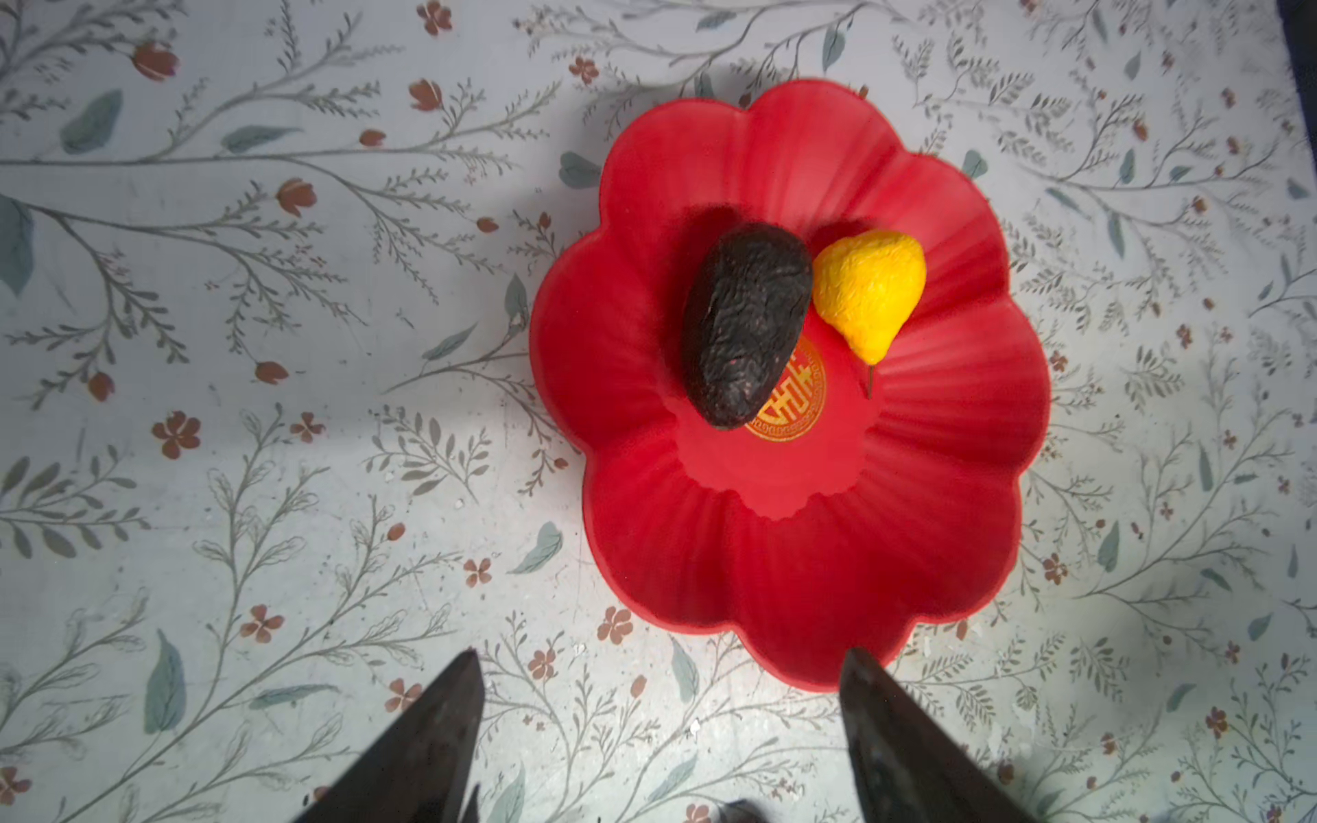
Answer false or true: the dark avocado would be the longer one if set beside the red fruit bowl at [820, 527].
Answer:
false
If a gripper is opened to exactly fit the red fruit bowl at [820, 527] and then used on the dark avocado, would the opening be too wide or too narrow?
Answer:
too wide
